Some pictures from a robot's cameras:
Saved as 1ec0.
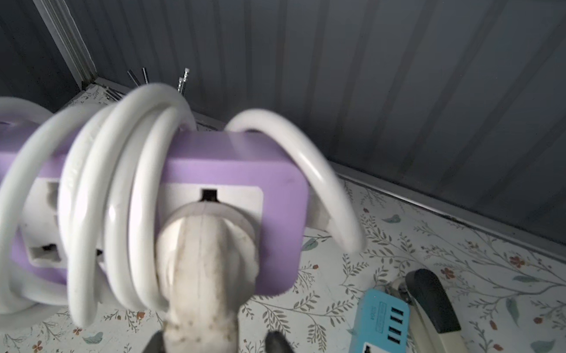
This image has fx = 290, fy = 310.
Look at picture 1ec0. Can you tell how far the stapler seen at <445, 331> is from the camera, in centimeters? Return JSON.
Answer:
{"estimate_cm": 36.1}
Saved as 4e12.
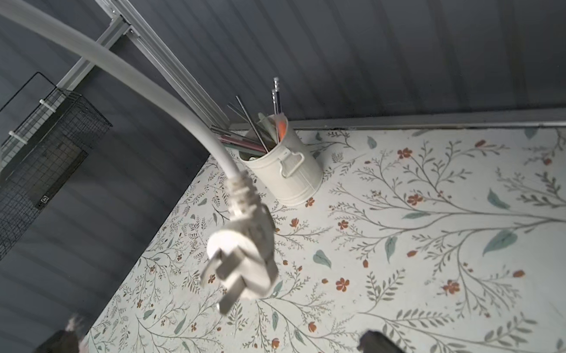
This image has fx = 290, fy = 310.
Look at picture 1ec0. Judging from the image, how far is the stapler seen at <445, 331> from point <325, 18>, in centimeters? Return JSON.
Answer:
{"estimate_cm": 37.4}
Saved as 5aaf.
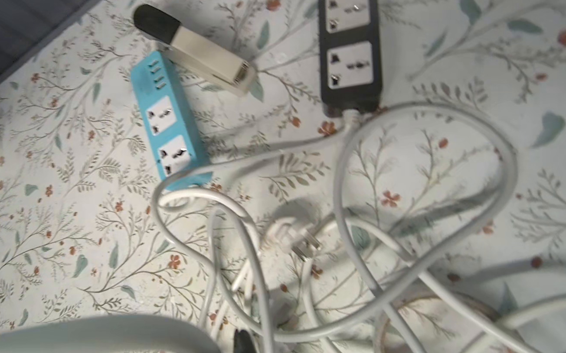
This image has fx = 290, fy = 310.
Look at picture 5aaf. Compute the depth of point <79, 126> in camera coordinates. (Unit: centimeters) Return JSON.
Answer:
{"estimate_cm": 37.7}
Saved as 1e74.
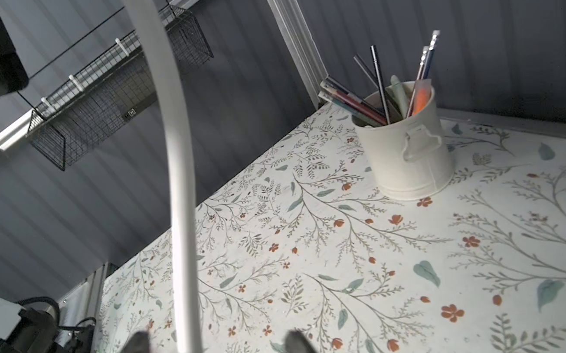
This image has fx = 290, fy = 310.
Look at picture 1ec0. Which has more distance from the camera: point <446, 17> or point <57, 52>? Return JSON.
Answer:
{"estimate": "point <57, 52>"}
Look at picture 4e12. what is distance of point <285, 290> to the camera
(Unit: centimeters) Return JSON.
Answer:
{"estimate_cm": 41.2}
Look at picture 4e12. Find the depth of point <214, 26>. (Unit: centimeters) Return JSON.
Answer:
{"estimate_cm": 57.0}
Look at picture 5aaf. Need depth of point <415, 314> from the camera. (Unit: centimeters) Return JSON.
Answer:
{"estimate_cm": 25.7}
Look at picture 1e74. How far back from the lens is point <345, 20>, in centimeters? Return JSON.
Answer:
{"estimate_cm": 63.4}
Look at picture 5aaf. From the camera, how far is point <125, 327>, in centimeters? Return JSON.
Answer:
{"estimate_cm": 5.2}
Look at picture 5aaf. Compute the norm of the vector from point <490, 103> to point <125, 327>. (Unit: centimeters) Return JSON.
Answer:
{"estimate_cm": 30.0}
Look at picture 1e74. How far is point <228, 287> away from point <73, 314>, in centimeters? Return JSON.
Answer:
{"estimate_cm": 44.5}
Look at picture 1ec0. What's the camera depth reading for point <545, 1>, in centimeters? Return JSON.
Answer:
{"estimate_cm": 32.9}
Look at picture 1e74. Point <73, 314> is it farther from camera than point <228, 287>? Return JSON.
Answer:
{"estimate": true}
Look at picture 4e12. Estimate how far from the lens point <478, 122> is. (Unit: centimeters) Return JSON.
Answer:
{"estimate_cm": 41.8}
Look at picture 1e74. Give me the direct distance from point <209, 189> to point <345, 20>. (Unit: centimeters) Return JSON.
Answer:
{"estimate_cm": 47.7}
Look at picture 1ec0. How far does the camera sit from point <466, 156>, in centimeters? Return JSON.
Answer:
{"estimate_cm": 46.9}
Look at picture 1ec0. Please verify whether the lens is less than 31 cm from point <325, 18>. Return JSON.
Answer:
{"estimate": false}
